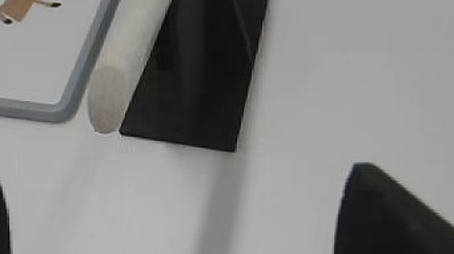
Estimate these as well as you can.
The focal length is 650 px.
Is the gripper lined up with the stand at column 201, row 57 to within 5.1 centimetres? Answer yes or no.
no
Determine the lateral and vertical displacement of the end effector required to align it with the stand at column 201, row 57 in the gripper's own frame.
2.2 centimetres right, 8.2 centimetres down
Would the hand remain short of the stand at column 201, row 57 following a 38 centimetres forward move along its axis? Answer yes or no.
no
